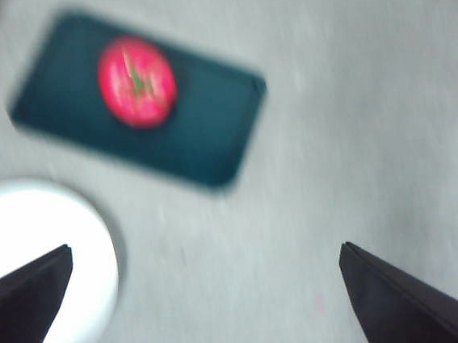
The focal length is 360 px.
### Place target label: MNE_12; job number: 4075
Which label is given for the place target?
MNE_12

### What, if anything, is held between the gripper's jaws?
Nothing is held between the jaws.

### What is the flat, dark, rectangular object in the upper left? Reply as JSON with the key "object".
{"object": "tray"}

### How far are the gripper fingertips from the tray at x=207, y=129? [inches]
It measures 12.3 in.

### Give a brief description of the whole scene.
A dark rectangular tray with a red tomato-like object on it sits on a plain grey surface. A round white object, like a plate, is partly in view at the left edge. The two dark jaws of a gripper show at the bottom corners, and the picture is rather blurry.

